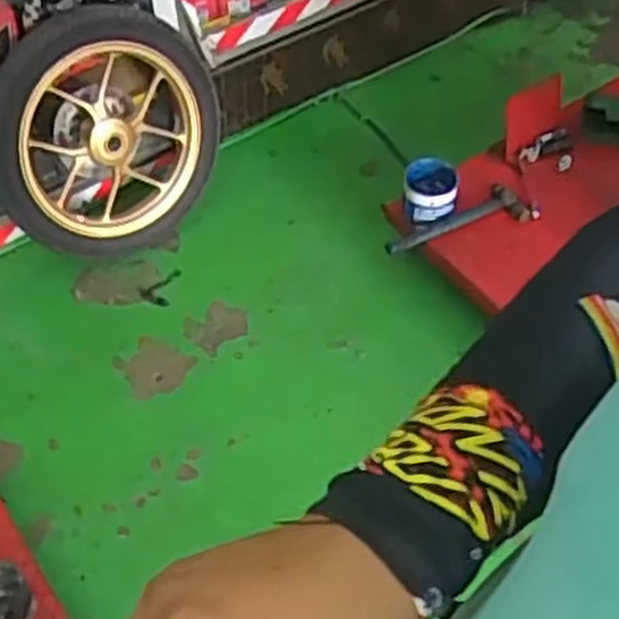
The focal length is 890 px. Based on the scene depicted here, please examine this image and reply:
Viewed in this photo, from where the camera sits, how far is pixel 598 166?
1.923 meters

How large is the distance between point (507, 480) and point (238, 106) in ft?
6.181

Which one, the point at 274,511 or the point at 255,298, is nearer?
the point at 274,511

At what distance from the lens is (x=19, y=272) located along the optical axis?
1871 mm

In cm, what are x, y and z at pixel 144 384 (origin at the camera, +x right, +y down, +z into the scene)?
(-31.7, 14.7, 170.4)

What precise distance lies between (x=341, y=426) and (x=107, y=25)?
87.8 cm

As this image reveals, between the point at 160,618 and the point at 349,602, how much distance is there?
0.066 meters

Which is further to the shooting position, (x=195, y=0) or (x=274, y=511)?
(x=195, y=0)

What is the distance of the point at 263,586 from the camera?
29.9 centimetres

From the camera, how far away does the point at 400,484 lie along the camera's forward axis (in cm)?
34.1

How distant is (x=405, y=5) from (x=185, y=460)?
1.265 m

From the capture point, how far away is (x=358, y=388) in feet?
5.806

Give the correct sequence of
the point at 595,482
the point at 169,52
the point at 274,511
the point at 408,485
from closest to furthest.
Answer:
the point at 595,482
the point at 408,485
the point at 274,511
the point at 169,52

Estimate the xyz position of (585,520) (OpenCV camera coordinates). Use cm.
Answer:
(8.1, 6.2, 25.8)

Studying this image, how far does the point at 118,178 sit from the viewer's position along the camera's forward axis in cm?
191.1

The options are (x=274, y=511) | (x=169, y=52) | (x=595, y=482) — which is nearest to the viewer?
(x=595, y=482)

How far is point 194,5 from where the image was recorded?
75.96 inches

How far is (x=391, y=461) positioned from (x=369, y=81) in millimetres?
2038

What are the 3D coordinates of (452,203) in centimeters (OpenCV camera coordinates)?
(27.5, -19.8, 176.4)

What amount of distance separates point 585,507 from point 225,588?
0.122 meters

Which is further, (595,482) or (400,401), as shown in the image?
(400,401)

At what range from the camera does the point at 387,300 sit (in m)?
1.911

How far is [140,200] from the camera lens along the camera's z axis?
1951 millimetres
